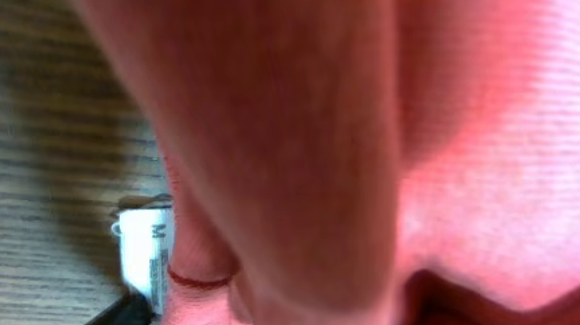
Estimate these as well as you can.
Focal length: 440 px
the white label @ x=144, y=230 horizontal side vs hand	left
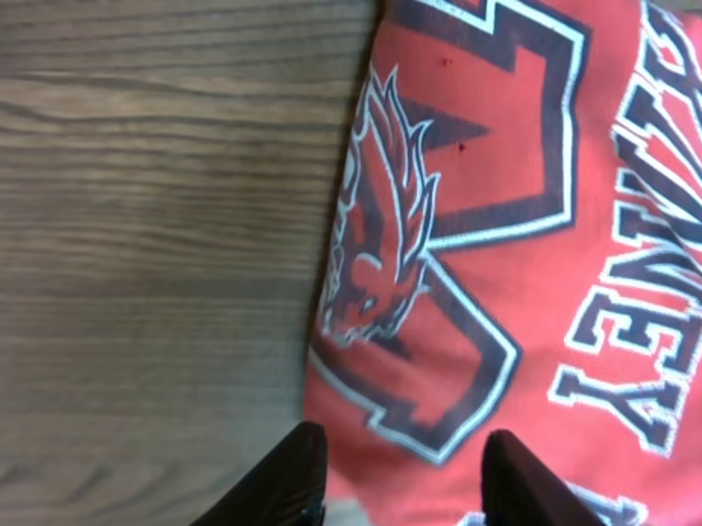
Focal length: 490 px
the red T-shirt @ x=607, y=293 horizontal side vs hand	right
